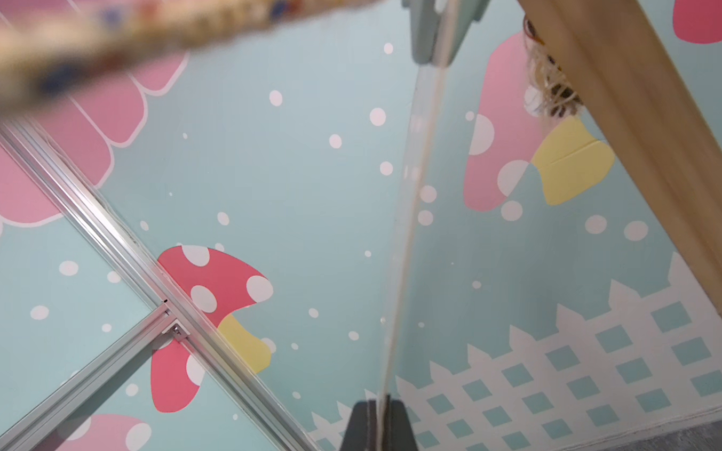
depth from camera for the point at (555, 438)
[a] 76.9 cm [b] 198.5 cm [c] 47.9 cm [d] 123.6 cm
c
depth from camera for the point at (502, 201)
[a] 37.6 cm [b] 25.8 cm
a
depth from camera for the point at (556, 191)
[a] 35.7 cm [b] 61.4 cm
a
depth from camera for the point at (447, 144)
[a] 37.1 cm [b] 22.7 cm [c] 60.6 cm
a
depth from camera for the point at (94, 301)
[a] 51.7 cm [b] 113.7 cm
a
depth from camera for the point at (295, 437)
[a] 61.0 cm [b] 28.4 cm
a
